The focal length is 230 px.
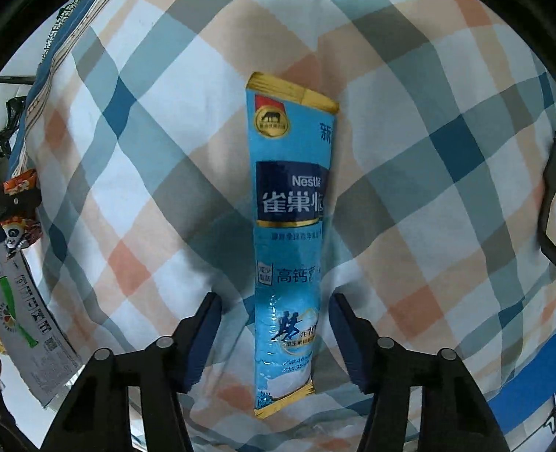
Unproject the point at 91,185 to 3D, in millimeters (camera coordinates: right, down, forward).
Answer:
(-120, -28, 108)

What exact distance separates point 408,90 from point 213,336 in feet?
0.492

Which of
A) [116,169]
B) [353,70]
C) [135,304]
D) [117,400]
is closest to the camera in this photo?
[117,400]

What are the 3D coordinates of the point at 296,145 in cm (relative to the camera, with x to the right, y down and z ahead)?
(0.6, -2.8, 7.5)

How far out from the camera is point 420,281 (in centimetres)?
10.4

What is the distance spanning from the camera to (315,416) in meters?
0.136

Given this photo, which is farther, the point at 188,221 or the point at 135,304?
the point at 135,304

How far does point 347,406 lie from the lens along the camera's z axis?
130 mm

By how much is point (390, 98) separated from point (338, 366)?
0.150m

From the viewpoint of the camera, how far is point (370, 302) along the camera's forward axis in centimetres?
10.9

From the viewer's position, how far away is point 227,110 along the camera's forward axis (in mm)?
83

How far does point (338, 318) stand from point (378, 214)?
0.052 m

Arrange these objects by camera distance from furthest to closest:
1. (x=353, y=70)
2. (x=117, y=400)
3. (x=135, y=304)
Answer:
(x=135, y=304), (x=353, y=70), (x=117, y=400)

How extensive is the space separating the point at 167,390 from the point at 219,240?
0.224ft

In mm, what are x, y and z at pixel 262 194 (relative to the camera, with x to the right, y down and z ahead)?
(-5, -11, 77)

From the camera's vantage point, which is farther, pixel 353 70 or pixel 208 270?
pixel 208 270

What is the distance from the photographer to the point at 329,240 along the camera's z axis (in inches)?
4.02

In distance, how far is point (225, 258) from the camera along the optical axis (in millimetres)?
104

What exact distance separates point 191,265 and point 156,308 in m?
0.046

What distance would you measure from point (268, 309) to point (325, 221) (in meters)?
0.045

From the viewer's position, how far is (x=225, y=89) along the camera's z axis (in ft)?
0.263

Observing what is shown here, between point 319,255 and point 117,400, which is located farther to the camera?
point 319,255

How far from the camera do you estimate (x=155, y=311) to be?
11.9cm
